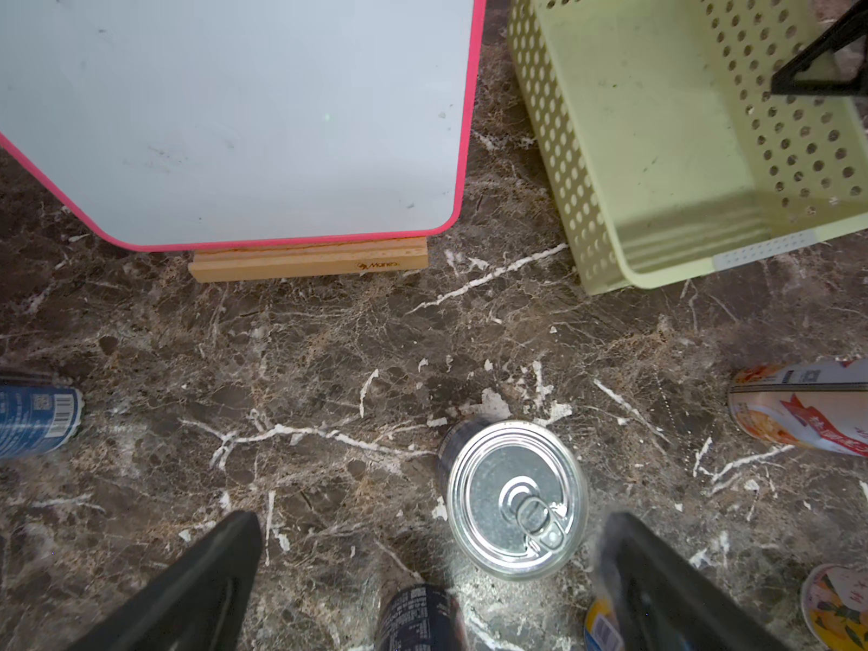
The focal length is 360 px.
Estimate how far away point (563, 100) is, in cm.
30.1
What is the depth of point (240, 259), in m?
0.29
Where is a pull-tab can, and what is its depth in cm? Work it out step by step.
Location: (512, 484)
Endpoints: (448, 513), (583, 476)
Size in pixels = sqrt((583 - 448)^2 + (513 - 476)^2) = 140 px
Real size: about 8.5 cm
Depth = focal length * real size / size in pixels = 360 * 8.5 / 140 = 21.9 cm
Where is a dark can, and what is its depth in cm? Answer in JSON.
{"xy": [422, 625], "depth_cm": 25.0}
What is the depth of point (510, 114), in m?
0.39
